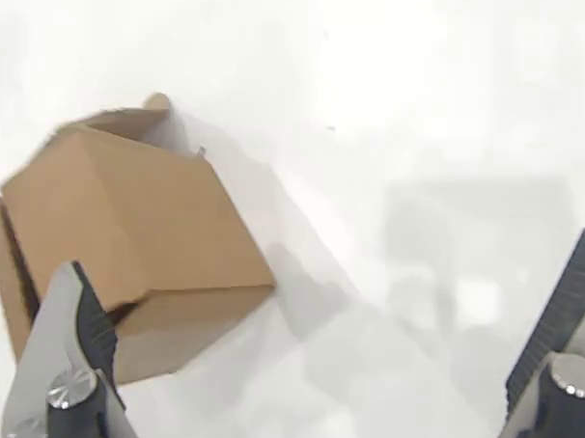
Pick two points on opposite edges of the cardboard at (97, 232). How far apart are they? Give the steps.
Physical size ~ 11.6 cm
Opposite edges: (46, 143), (175, 369)
Apparent size = sqrt((175 - 46)**2 + (369 - 143)**2) = 260 px
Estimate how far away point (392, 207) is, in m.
0.199
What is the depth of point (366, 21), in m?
0.211
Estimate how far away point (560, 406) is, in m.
0.072
